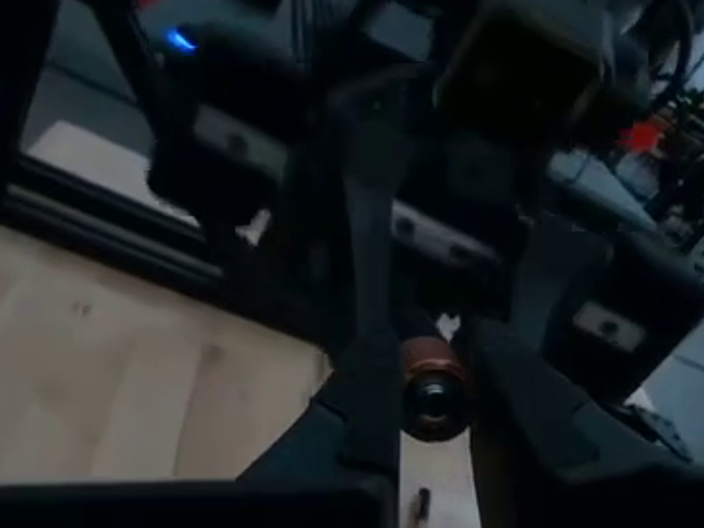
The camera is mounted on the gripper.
For this image, is the camera closer to point (567, 259) or not, when compared with the copper-ended battery seen at (429, 387)? Answer in JSON. -> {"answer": false}
How far do you reckon point (400, 161) is from the copper-ended battery seen at (429, 387), in centimetres? Answer in JSON. -> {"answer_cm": 9}
Please tell me the depth of point (400, 161) as seen from the camera. Report lengths in centimetres. Answer in JSON. -> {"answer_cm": 18}
